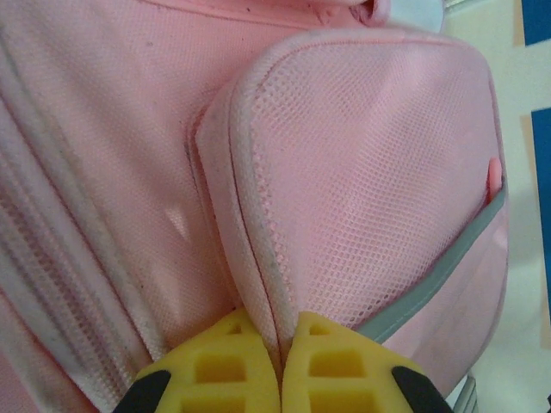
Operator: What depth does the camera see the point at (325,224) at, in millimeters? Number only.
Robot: 101
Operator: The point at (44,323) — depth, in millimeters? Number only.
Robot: 75
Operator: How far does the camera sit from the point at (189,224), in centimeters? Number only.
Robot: 8.9
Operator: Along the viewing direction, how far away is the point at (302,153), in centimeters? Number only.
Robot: 9.6
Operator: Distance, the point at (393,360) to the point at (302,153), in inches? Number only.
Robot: 2.2
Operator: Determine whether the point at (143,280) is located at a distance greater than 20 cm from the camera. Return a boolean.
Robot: False
